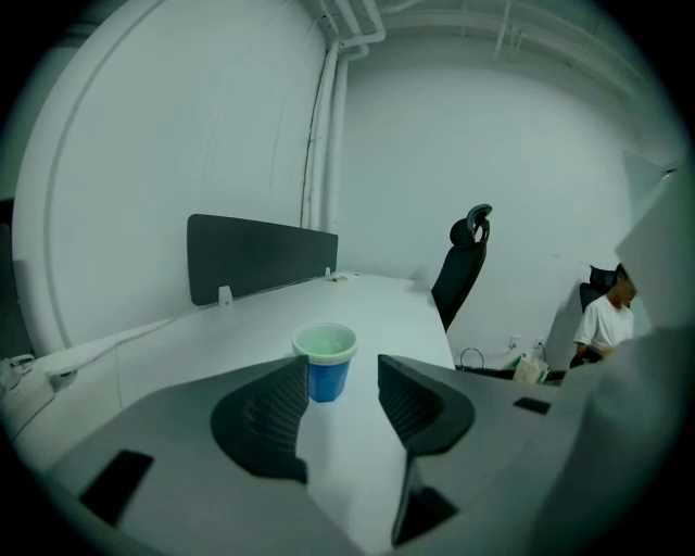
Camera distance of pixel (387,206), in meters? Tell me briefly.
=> Pixel (387,206) appears at a camera distance of 1.054 m.
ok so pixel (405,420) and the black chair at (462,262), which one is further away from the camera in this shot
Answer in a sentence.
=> Of pixel (405,420) and the black chair at (462,262), the one farther from the camera is the black chair at (462,262).
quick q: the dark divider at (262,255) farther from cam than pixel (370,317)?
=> yes
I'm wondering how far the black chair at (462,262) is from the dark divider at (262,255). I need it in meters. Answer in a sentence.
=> The distance of the dark divider at (262,255) from the black chair at (462,262) is about 0.732 m.
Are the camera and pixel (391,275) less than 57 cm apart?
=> no
